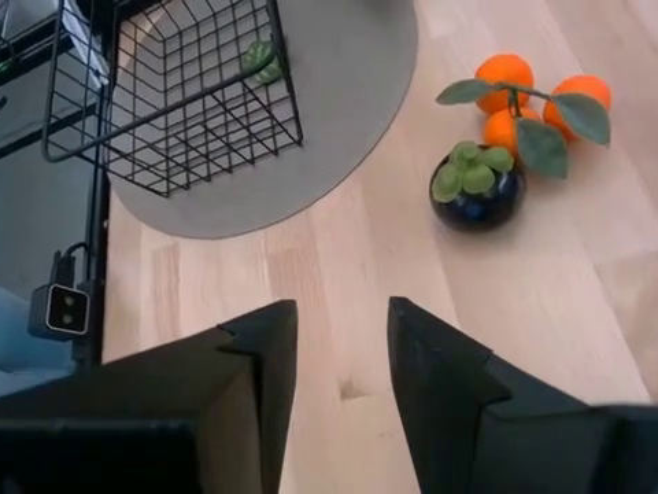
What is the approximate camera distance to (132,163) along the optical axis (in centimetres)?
49.3

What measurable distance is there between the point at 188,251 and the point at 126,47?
0.34 meters

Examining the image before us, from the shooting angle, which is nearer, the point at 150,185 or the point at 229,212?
the point at 229,212

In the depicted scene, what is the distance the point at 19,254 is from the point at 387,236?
2.01m

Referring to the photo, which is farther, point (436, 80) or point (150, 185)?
point (150, 185)

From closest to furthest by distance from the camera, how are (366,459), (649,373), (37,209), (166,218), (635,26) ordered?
(649,373) < (366,459) < (635,26) < (166,218) < (37,209)

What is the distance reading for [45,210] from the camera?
6.073 ft

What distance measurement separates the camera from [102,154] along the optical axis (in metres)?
0.52

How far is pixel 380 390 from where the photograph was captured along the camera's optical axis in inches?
12.62

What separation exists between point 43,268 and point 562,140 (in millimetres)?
1961

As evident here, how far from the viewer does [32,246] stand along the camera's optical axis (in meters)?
1.81

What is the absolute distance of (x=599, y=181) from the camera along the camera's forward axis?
32.1cm

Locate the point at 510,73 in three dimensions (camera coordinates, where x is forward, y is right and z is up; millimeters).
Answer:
(335, 132, 127)

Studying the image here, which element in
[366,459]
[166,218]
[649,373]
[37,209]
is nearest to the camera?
[649,373]

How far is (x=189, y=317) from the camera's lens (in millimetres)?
397

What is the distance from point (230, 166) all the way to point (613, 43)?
1.096 ft

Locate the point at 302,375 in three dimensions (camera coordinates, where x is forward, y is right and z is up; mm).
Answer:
(343, -22, -99)

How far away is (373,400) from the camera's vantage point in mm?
320

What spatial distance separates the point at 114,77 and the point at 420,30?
38.8cm

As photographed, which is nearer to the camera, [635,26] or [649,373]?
[649,373]

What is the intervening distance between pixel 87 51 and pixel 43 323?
370 millimetres

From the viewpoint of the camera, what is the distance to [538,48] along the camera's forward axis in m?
0.37

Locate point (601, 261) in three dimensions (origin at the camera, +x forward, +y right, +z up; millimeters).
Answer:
(304, 177, -9)
